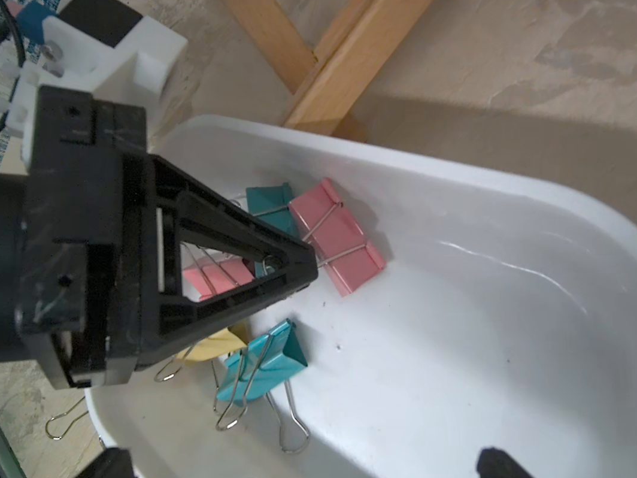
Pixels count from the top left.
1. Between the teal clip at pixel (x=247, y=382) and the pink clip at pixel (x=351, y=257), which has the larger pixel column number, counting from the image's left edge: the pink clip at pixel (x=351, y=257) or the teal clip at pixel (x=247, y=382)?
The pink clip.
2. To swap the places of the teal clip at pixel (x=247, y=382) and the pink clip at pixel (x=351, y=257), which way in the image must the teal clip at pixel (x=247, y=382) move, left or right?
Right.
